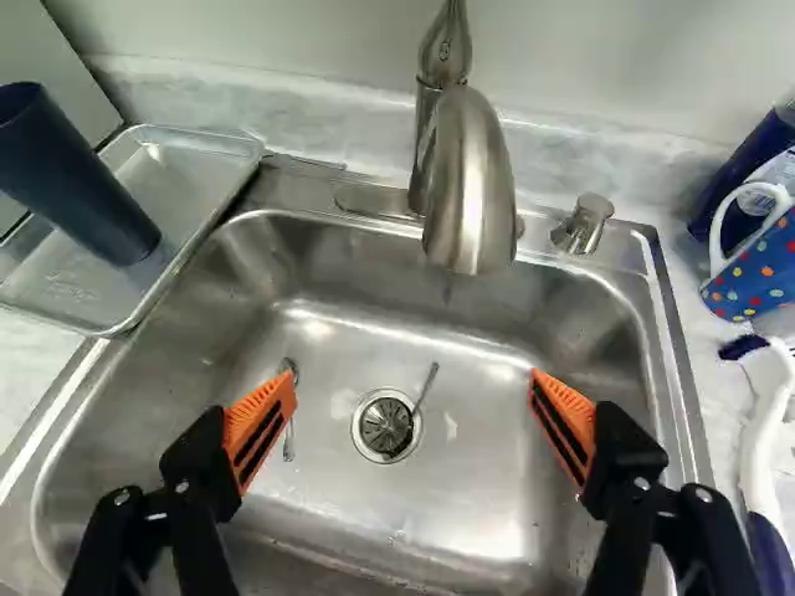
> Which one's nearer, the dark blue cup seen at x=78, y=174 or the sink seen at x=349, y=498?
dark blue cup
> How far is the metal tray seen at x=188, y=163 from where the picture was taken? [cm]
44.7
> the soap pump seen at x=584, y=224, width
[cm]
4.4
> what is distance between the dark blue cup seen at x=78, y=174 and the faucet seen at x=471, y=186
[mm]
365
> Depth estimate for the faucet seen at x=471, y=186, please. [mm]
149
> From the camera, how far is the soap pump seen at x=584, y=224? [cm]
35.0
